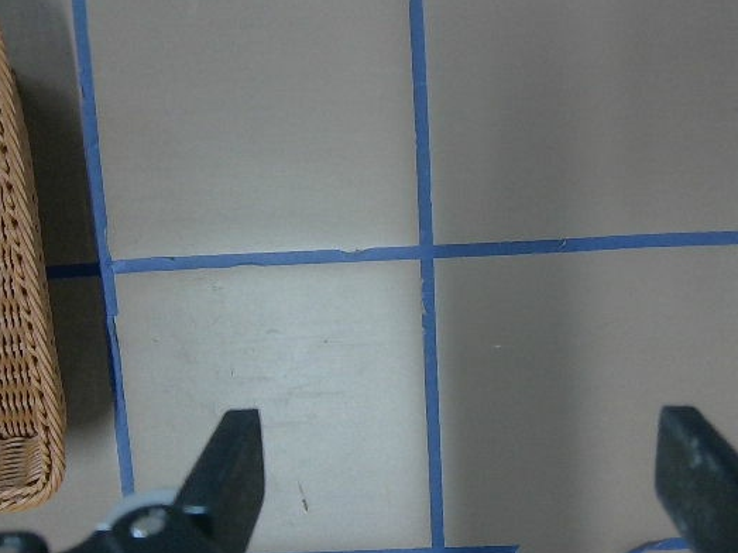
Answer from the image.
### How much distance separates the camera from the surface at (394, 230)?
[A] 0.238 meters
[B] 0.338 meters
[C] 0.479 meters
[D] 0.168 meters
C

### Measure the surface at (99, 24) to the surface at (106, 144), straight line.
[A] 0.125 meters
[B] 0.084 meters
B

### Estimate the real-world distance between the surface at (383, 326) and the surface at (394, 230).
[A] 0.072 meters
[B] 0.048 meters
A

